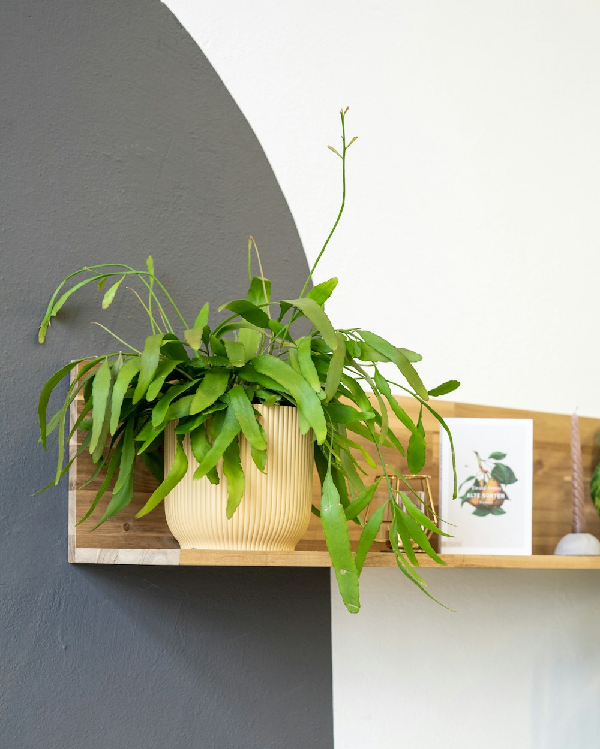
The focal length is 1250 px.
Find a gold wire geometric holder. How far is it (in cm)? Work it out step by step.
Location: (416, 496)
Edge pixels: (375, 540), (429, 476)
Size in pixels = sqrt((429 - 375)^2 + (540 - 476)^2) = 84 px
Actual size: about 9.5 cm
Distance = focal length * actual size / size in pixels = 1250 * 9.5 / 84 = 141.4 cm
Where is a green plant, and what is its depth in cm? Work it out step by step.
Location: (230, 390)
Edge pixels: (39, 338), (455, 480)
Size in pixels = sqrt((455 - 39)^2 + (480 - 338)^2) = 440 px
Actual size: about 41.9 cm
Distance = focal length * actual size / size in pixels = 1250 * 41.9 / 440 = 119.0 cm
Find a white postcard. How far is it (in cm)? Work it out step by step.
Location: (488, 487)
Edge pixels: (485, 553), (491, 419)
Size in pixels = sqrt((491 - 485)^2 + (553 - 419)^2) = 134 px
Actual size: about 15.9 cm
Distance = focal length * actual size / size in pixels = 1250 * 15.9 / 134 = 148.3 cm
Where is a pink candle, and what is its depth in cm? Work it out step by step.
Location: (576, 476)
Edge pixels: (573, 413), (579, 532)
Size in pixels = sqrt((579 - 573)^2 + (532 - 413)^2) = 119 px
Actual size: about 14.7 cm
Distance = focal length * actual size / size in pixels = 1250 * 14.7 / 119 = 154.4 cm
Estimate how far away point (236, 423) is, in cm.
116.8
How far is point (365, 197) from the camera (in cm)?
153.1
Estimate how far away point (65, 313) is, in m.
1.30
